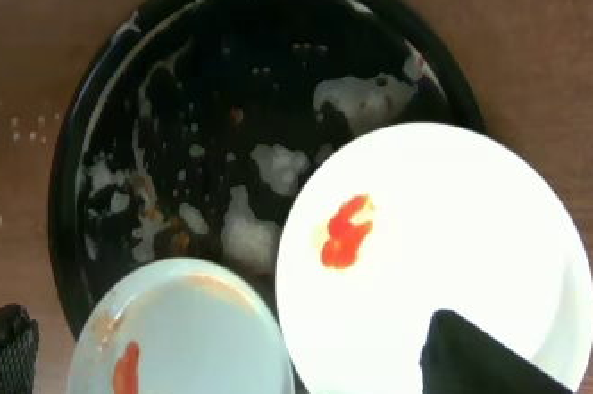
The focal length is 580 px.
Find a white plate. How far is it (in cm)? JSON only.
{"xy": [470, 252], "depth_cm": 33.5}
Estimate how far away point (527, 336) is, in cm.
31.4
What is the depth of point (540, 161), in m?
0.334
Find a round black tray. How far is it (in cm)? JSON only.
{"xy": [268, 25], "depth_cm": 44.2}
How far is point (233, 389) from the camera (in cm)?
40.4
